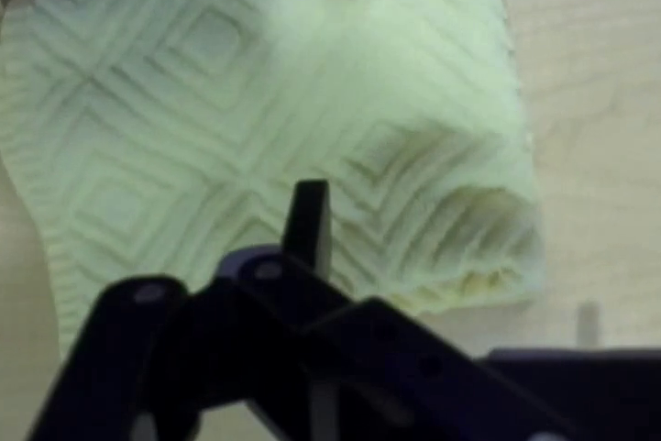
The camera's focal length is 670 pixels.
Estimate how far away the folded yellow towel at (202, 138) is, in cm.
27.3
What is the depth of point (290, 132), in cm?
26.4
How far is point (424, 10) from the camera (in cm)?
25.6
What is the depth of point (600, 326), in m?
0.29
